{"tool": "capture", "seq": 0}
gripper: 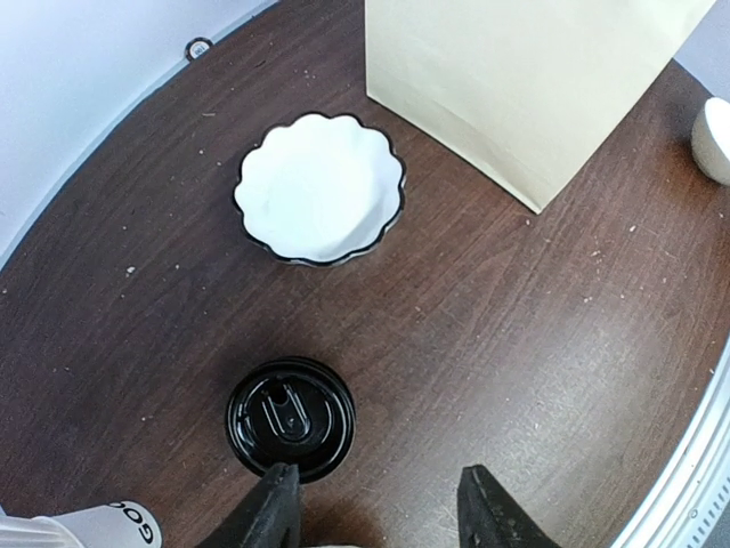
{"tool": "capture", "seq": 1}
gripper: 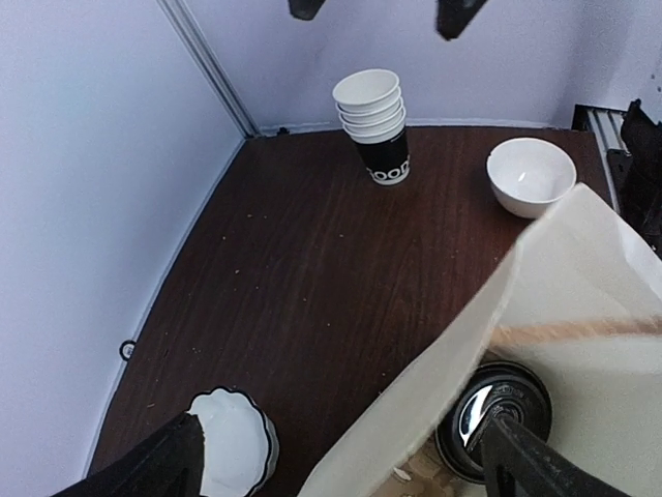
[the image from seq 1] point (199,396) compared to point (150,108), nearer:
point (199,396)
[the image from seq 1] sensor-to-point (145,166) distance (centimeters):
55.0
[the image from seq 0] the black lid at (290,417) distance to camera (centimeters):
26.0
